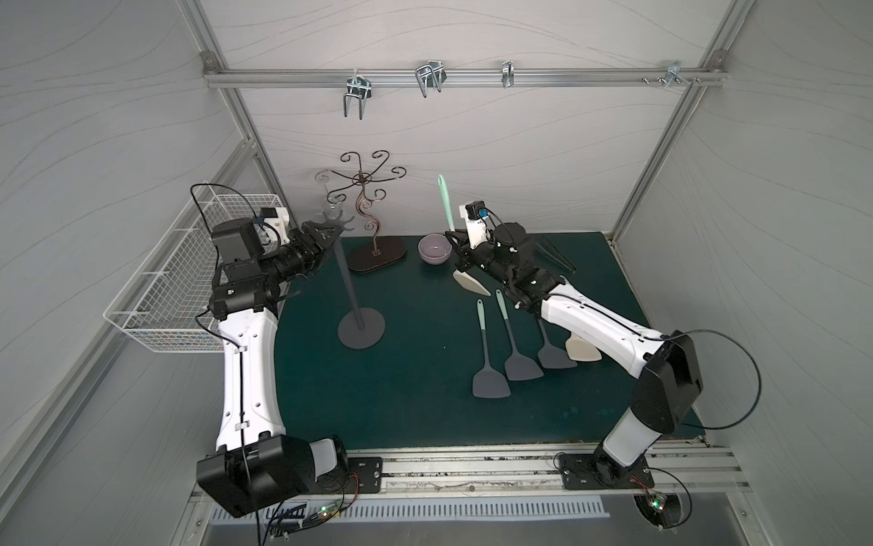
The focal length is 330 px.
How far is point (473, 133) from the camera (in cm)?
95.9
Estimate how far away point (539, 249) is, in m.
1.186
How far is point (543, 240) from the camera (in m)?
1.215
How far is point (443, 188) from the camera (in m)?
0.707
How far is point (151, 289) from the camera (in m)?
0.599
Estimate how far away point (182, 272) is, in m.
0.673
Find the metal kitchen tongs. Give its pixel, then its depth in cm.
(573, 269), 114.3 cm
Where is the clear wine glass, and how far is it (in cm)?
(323, 176), 93.7 cm
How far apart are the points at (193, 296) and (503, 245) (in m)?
0.635
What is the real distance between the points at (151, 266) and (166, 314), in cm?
9.4
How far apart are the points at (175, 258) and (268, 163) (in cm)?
46.0
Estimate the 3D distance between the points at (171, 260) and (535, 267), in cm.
70.1
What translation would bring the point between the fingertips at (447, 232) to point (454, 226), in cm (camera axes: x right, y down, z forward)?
1.7, -1.3, -1.7
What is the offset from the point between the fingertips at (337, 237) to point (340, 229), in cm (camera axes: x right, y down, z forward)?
1.6, -1.3, -3.3
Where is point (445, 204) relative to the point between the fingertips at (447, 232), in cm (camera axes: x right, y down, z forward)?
-0.3, -5.8, -4.3
